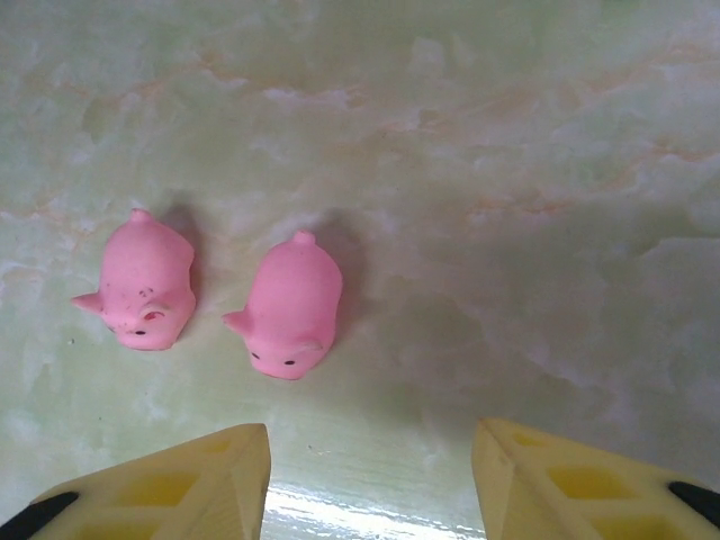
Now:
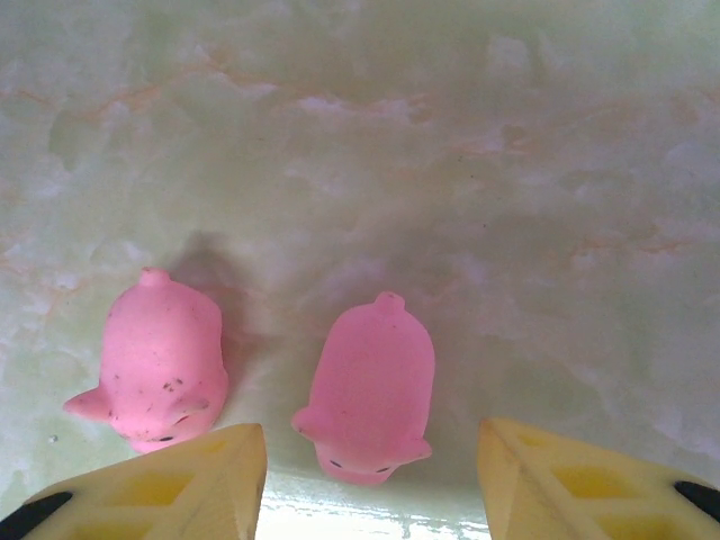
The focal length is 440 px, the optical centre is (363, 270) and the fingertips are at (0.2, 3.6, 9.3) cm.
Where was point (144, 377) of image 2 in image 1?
[126, 285]
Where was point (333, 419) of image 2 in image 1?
[254, 319]
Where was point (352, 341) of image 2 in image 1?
[273, 264]
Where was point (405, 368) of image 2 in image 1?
[308, 284]
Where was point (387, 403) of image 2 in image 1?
[294, 310]
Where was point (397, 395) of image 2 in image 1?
[302, 304]
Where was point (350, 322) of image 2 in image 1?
[274, 251]
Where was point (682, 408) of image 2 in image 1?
[550, 341]
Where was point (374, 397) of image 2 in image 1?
[284, 305]
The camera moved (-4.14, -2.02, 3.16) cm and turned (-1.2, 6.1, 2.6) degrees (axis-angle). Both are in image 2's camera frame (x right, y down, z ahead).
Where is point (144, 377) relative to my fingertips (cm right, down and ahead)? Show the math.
Match in image 1: (126, 285)
Lens distortion: small
Corrected for the turn = (126, 285) rotated by (1.2, -6.1, -2.6) degrees = (63, 289)
Disparity in y = 289 - 377 = -88 px
Pixels from centre = 289 - 270 = 19 px
Depth = (focal length * move down - pixels from centre * move ahead) / disparity = (440 * (-2.02) - 19 * 3.16) / (-88) = (-888.8 - 60.04) / (-88) = -948.84 / (-88) = 10.8 cm
Right of the camera = (x - centre x) * depth / focal length = (144 - 363) * 10.8 / 440 = -5.4 cm
Down from the camera = (y - centre y) * depth / focal length = (377 - 270) * 10.8 / 440 = 2.6 cm
From the fingertips = (right, down, depth) - fingertips = (-5.4, 2.6, 10.8) - (0.2, 3.6, 9.3) = (-5.6, -1.0, 1.5) cm
Between the fingers? no
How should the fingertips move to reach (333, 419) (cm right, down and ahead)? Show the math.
Match in image 1: (254, 319)
Lens distortion: small
Corrected for the turn = (254, 319) rotated by (1.2, -6.1, -2.6) degrees = (205, 317)
Disparity in x = 205 - 333 = -128 px
Pixels from centre = 205 - 363 = -158 px
Depth = (focal length * move right - pixels from centre * move ahead) / disparity = (440 * (-4.14) - (-158) * 3.16) / (-128) = (-1821.6 - (-499.28)) / (-128) = -1322.32 / (-128) = 10.3 cm
Right of the camera = (x - centre x) * depth / focal length = (333 - 363) * 10.3 / 440 = -0.7 cm
Down from the camera = (y - centre y) * depth / focal length = (419 - 270) * 10.3 / 440 = 3.5 cm
From the fingertips = (right, down, depth) - fingertips = (-0.7, 3.5, 10.3) - (0.2, 3.6, 9.3) = (-0.9, -0.1, 1.0) cm
Between the fingers? maybe
